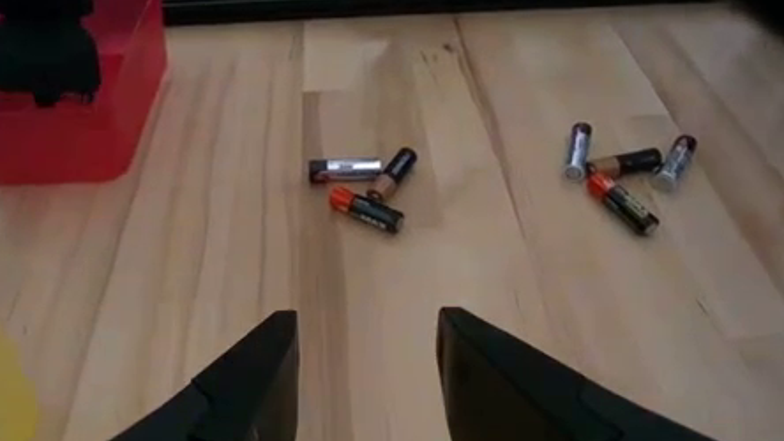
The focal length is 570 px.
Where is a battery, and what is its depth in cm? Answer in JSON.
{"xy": [359, 207], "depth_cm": 36.3}
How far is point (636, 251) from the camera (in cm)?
34.4
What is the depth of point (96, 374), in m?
0.31
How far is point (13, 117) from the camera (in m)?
0.36
